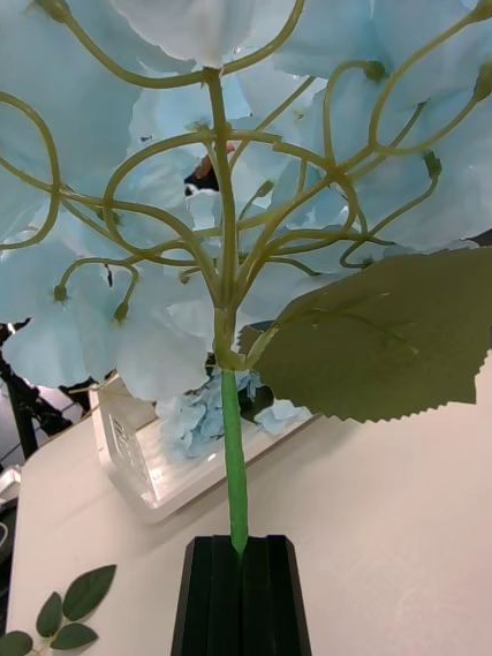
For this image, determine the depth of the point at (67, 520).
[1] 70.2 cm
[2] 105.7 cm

[1]

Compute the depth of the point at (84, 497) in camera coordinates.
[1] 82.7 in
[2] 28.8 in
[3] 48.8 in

[2]

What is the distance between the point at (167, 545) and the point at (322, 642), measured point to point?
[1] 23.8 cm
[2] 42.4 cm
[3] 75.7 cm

[1]

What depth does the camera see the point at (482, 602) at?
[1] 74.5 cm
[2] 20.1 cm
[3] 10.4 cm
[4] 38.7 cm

[4]

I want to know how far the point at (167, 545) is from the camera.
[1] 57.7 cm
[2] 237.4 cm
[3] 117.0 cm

[1]

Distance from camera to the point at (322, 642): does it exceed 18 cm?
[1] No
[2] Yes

[2]

